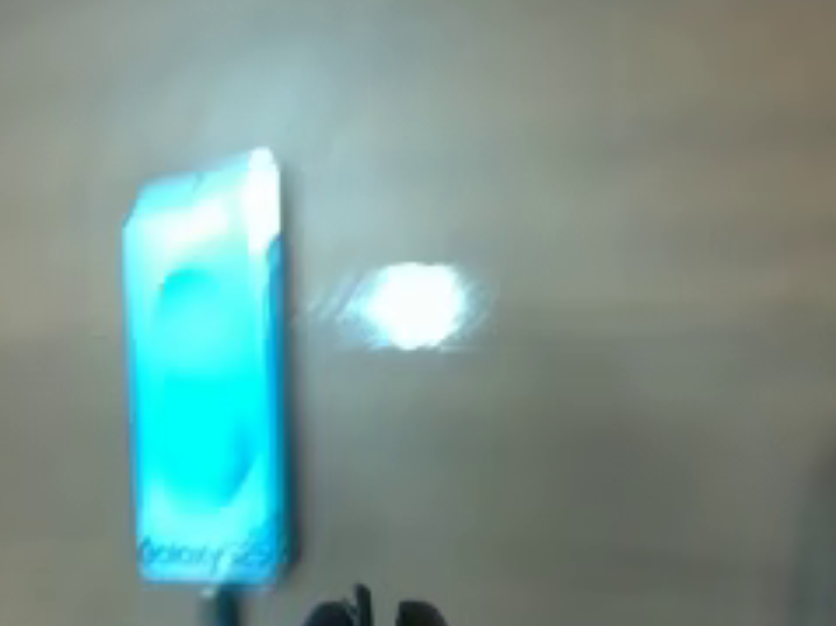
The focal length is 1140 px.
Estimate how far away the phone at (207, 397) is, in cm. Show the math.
Actual span: about 15.2 cm
Opposite edges: (199, 171), (215, 580)
Span in pixels = sqrt((215 - 199)^2 + (580 - 171)^2) = 409 px
Distance = focal length * actual span / span in pixels = 1140 * 15.2 / 409 = 42.4 cm
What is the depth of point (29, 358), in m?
0.481
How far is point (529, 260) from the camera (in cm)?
35.8
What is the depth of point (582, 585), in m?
0.340
